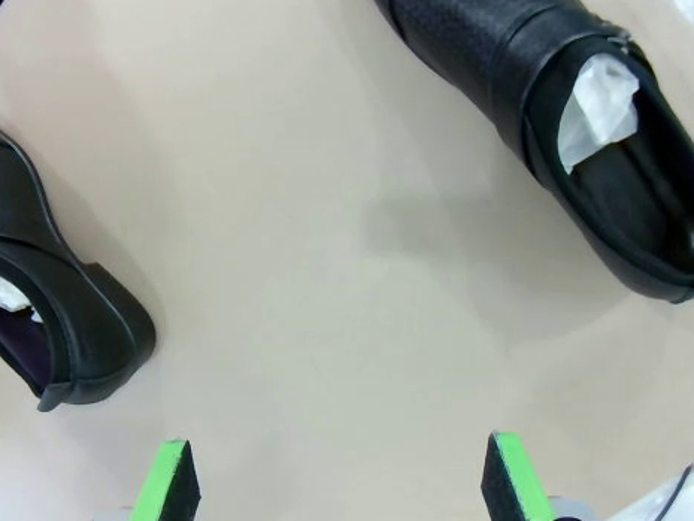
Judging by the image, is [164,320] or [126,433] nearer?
[164,320]

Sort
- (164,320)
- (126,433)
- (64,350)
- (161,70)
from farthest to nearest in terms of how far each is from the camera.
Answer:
(126,433), (164,320), (161,70), (64,350)

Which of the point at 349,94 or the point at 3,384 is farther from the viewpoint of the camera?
the point at 3,384

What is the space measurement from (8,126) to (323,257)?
0.899 feet

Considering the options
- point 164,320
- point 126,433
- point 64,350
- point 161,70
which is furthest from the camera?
point 126,433

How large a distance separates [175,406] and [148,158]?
0.177 meters

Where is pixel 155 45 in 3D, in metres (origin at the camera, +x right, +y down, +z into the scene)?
(-0.123, -0.142, 0.321)

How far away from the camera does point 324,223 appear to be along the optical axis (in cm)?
32.0

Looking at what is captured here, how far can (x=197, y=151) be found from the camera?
329 mm

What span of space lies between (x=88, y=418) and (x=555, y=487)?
359 mm

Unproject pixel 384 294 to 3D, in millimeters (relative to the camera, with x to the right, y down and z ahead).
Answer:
(22, 20, 321)

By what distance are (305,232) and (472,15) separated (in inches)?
6.30

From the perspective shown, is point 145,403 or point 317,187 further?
point 145,403

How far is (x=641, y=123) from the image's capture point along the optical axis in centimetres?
21.8

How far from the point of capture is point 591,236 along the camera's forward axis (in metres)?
0.217

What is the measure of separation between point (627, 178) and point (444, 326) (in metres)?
0.136

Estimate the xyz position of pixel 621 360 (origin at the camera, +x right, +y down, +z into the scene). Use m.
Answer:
(0.167, 0.058, 0.296)

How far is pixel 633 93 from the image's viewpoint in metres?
0.202

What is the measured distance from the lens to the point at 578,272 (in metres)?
0.293

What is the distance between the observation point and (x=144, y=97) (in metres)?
0.329

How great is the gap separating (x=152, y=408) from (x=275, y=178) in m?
0.196

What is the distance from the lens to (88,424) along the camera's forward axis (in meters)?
0.395

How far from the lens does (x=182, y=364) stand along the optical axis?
0.362 m
